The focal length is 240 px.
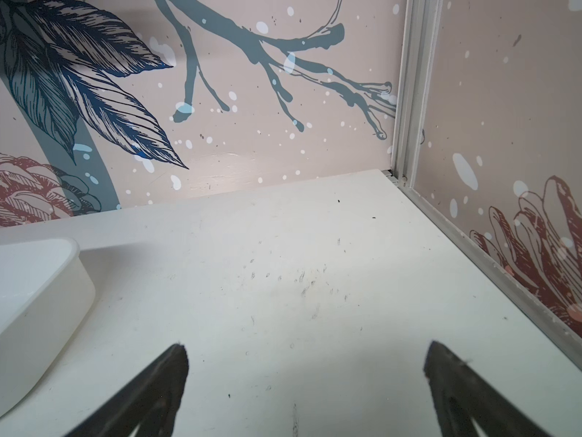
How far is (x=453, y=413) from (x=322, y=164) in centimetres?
47.2

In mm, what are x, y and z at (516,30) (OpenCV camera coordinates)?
(249, -193, 253)

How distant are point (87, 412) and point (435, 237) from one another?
382 millimetres

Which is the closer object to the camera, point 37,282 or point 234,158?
point 37,282

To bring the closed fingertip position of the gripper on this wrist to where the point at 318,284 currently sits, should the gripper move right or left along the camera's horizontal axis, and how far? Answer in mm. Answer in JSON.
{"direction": "right", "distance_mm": 25}

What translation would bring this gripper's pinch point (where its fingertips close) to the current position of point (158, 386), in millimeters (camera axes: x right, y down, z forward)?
(-48, 0, -15)

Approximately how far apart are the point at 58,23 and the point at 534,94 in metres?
0.638

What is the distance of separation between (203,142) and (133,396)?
46.5cm

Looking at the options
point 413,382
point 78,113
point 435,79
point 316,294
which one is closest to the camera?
point 413,382

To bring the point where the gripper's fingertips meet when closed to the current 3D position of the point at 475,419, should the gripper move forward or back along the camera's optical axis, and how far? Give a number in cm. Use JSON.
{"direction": "back", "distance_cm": 2.9}

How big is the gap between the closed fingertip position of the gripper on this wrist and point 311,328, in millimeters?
146

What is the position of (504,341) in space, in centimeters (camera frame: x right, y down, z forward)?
(18.2, 9.8, 19.9)

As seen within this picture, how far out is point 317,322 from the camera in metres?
0.237

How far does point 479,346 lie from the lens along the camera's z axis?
0.650 ft

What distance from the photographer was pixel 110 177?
48.7 centimetres

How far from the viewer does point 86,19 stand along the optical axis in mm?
383

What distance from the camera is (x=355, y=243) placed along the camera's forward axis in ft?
1.050

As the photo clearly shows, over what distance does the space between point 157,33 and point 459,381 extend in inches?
20.78

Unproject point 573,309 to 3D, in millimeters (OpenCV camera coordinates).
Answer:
(296, 89, 239)

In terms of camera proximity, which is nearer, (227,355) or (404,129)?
(227,355)

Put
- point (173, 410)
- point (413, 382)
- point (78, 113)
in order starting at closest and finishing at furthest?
point (173, 410) < point (413, 382) < point (78, 113)

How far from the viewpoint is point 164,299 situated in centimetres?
28.4

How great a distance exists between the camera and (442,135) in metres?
0.394

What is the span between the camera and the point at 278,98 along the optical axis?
0.460m

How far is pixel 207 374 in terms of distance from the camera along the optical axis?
212 millimetres

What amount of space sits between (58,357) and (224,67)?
42.3 centimetres
